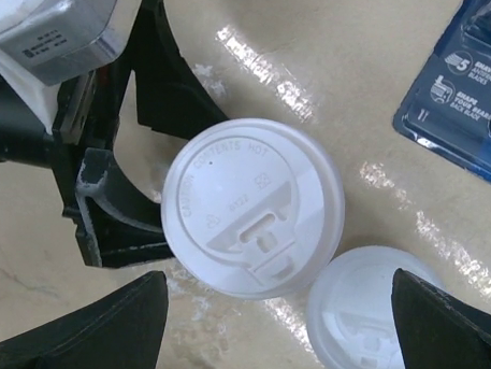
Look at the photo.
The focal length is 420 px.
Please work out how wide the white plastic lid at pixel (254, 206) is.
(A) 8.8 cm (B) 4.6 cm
A
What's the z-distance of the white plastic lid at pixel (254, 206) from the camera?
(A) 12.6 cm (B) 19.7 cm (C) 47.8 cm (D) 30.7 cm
B
